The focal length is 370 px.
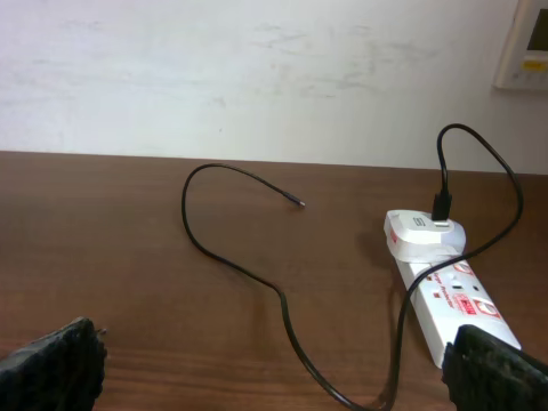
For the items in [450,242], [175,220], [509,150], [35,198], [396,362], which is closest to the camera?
[396,362]

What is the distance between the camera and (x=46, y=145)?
63.1cm

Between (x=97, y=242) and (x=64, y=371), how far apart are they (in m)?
0.368

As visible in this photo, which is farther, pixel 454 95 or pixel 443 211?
pixel 454 95

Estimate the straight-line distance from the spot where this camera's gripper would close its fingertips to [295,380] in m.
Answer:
0.206

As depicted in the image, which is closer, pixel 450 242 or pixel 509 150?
pixel 450 242

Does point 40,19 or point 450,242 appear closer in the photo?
point 450,242

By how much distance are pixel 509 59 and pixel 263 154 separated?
409 mm

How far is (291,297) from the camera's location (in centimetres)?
35.3

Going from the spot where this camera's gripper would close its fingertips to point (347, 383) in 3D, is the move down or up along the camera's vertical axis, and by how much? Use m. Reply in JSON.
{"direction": "down", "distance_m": 0.099}

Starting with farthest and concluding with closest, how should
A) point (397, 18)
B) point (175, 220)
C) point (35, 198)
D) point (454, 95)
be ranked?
point (454, 95), point (397, 18), point (35, 198), point (175, 220)

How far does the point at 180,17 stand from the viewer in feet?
1.751

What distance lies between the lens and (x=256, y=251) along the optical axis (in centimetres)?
41.4

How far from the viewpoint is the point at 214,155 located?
2.093 ft

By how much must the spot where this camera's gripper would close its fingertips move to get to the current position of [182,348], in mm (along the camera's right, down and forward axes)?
(-74, 80, 202)

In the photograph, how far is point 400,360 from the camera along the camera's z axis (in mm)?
296

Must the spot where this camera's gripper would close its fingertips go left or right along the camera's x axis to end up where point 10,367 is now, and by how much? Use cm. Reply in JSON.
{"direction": "left", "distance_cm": 4.8}

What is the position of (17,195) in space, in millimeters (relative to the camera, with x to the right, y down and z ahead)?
(-347, -13, 500)

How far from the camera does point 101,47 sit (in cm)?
55.4

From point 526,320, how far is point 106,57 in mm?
631

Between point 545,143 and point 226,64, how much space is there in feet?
1.801

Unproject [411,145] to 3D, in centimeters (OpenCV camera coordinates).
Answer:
(23.4, -10.2, 62.5)

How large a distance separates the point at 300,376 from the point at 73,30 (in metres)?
0.564

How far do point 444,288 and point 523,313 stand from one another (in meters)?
0.088

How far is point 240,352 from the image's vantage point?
0.973ft

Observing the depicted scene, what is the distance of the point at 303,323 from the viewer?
325mm

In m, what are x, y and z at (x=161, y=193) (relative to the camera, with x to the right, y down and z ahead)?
(-0.159, -0.017, 0.524)
